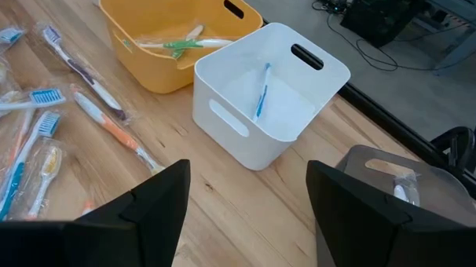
[request] by how far is the orange bin located at (x=155, y=11) above or below the gripper axis in the wrist cam image
[reply] Up: 85 mm
[request] Tell me the distance between the camera and the blue-handled toothbrush located at (x=45, y=126).
[reply] 269 mm
[request] How far is the white bin located at (x=304, y=86) from my fingertips?
[reply] 325 mm
[request] How far off are the gripper fingertips from the orange-and-white toothbrush located at (x=89, y=107)?
[reply] 261 mm
[request] Figure out whether the orange bin located at (x=155, y=11) lies left or right of the hand.
[reply] Left
